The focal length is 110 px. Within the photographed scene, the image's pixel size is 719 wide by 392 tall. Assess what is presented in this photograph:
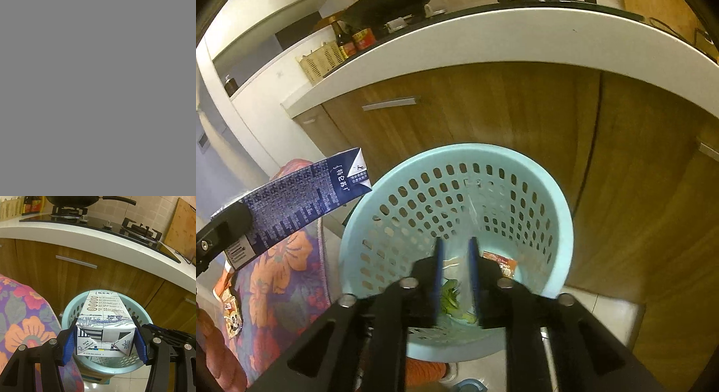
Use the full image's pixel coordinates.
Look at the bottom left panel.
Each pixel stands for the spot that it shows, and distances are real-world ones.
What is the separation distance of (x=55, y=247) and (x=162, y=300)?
1.412ft

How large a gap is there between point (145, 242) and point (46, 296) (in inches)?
19.28

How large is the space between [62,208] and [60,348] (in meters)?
0.639

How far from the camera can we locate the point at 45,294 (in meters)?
0.484

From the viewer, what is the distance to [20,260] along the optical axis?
0.383 meters

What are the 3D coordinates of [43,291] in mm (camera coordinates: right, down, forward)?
(-261, -9, 479)

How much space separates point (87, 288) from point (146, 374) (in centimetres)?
91.8

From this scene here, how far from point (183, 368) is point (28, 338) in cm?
20.7

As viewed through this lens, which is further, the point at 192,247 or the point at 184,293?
the point at 192,247

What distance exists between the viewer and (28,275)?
0.430 m

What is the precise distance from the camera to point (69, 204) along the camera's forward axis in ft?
1.319

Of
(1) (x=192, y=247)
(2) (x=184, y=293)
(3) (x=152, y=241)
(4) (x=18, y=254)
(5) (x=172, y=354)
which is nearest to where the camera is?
(5) (x=172, y=354)

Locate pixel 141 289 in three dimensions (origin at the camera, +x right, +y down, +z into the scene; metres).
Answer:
(0.151, -0.015, 0.366)

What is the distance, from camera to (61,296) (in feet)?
1.536

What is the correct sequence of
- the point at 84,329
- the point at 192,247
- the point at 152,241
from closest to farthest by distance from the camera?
the point at 84,329
the point at 152,241
the point at 192,247

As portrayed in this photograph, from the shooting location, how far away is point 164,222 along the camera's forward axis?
0.597 meters

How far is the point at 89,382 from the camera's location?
606 mm

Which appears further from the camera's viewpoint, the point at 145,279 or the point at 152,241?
the point at 152,241

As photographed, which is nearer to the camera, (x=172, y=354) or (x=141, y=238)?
(x=172, y=354)

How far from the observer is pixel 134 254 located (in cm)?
27.3

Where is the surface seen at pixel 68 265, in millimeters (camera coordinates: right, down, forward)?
(-100, -96, 359)

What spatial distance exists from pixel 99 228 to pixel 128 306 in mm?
292

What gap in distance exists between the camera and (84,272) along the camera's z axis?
36.7 centimetres
